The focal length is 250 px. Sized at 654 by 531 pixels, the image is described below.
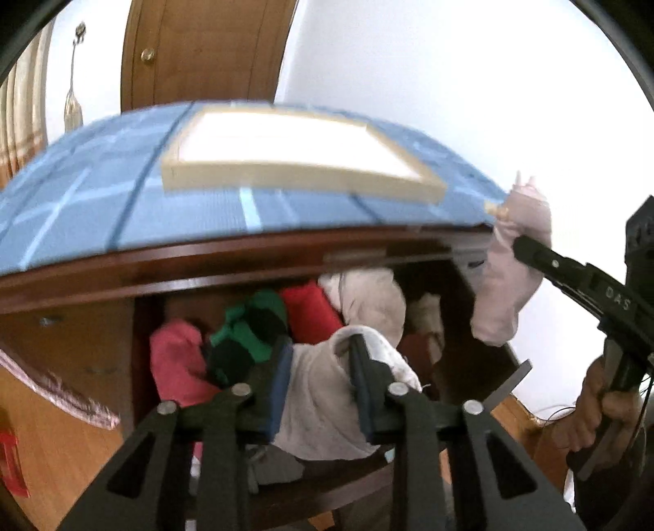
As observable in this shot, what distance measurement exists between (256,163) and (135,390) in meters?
0.219

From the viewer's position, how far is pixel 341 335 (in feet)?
0.393

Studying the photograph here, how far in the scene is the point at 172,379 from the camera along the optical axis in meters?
0.174

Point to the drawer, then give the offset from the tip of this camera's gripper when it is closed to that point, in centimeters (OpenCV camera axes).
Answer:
(464, 361), offset (20.7, 8.3, 17.3)

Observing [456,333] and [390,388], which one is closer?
[390,388]

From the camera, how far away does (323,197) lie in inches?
9.14

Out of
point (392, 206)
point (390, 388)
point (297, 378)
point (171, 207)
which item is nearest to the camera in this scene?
point (390, 388)

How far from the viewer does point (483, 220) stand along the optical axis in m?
0.317

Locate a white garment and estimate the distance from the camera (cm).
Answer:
[315, 392], 10.7 cm

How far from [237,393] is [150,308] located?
22.1cm

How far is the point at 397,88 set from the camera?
2.387 feet

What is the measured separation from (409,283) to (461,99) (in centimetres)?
69.8

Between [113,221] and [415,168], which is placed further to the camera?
[415,168]

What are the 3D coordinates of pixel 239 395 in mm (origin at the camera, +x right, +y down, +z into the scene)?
(-27, 38, 73)

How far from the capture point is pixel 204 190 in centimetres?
20.2

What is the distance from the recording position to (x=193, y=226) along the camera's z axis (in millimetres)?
169

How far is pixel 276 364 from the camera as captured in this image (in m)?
0.094

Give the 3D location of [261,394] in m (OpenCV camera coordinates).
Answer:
(-0.020, 0.039, 0.076)

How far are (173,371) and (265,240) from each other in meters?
0.139
